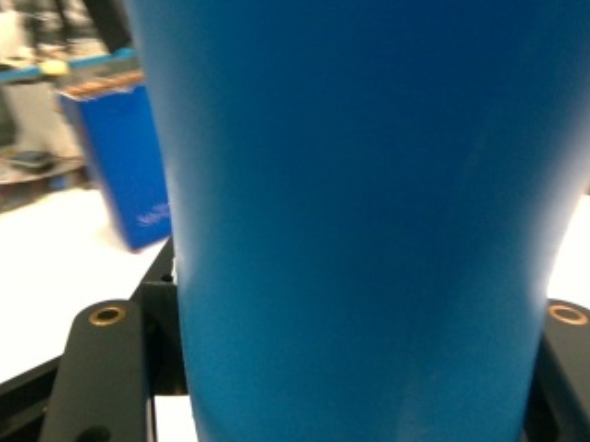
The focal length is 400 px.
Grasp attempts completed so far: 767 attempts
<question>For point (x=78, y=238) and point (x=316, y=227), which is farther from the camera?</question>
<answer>point (x=78, y=238)</answer>
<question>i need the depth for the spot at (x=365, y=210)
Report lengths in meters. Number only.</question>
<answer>0.043</answer>
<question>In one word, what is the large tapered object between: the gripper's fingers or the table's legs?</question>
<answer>Fingers</answer>
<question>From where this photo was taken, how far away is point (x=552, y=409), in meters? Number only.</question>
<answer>0.064</answer>
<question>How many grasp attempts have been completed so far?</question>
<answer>So far, 767 grasp attempts have been completed.</answer>
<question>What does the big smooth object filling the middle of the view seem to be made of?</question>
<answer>Probably smooth plastic</answer>
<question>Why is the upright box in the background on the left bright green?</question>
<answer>The box in the background on the left is actually blue, not green.</answer>
